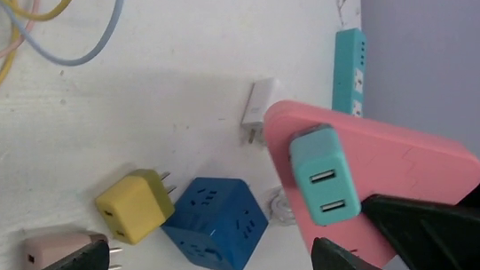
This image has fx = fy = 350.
If this image were mirrored top-to-bottom, would the teal plug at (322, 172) then be to the right or left of the yellow charger?
[A] left
[B] right
Answer: B
Sweeping your eyes left to right across the picture, which one do you see second, the yellow charger or the teal plug?
[A] the yellow charger
[B] the teal plug
Answer: B
Suppose scene points in front of the lens get negative z values. Which object's z is the maximum of the two, the yellow charger or the teal plug?
[A] the teal plug
[B] the yellow charger
Answer: A
A robot ignoring depth compares the image sizes of the teal plug and the yellow charger. Would it overestimate or underestimate the true size of the yellow charger relative to the teal plug?
[A] overestimate
[B] underestimate
Answer: B
